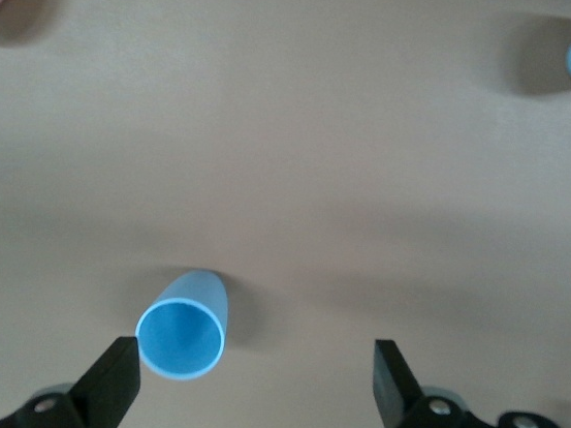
Q1. Are my fingertips within 20 inches of the cup located at 182,330?
A1. Yes.

